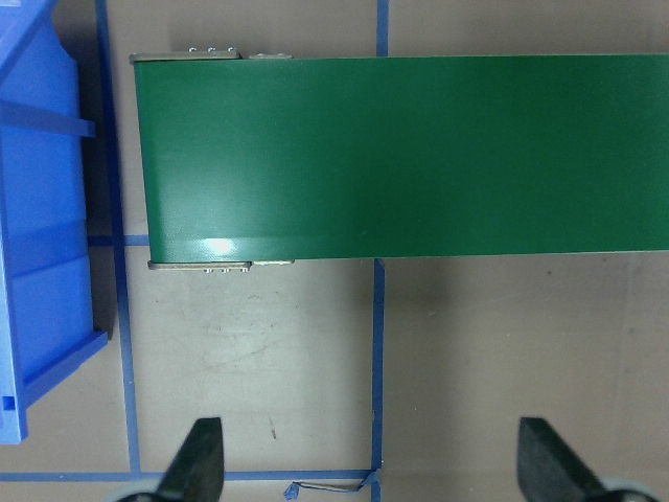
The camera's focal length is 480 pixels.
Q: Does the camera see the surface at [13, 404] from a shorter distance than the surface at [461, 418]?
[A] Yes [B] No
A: [A] Yes
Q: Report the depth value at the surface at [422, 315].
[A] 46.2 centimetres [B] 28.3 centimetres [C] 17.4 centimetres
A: [A] 46.2 centimetres
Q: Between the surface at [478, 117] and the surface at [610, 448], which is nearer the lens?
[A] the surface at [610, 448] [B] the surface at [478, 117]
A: [B] the surface at [478, 117]
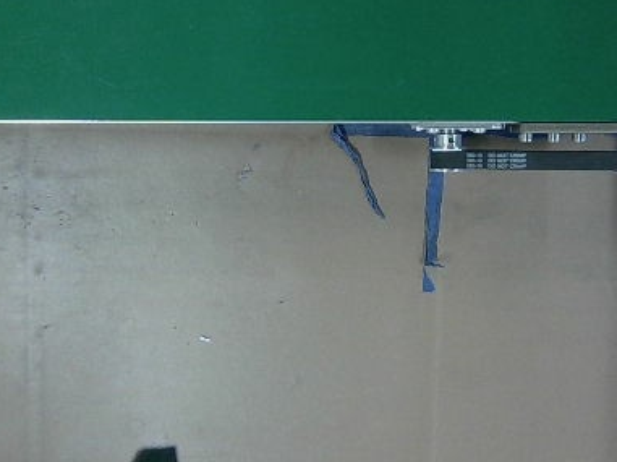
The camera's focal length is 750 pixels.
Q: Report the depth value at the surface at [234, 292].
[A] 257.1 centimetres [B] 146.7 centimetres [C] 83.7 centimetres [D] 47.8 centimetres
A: [D] 47.8 centimetres
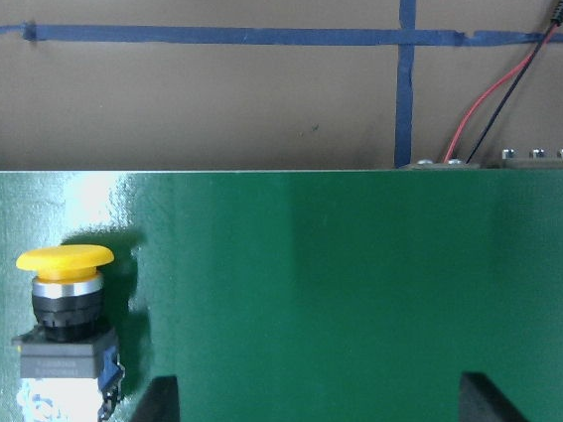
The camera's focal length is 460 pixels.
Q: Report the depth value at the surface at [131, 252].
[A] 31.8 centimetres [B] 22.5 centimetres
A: [B] 22.5 centimetres
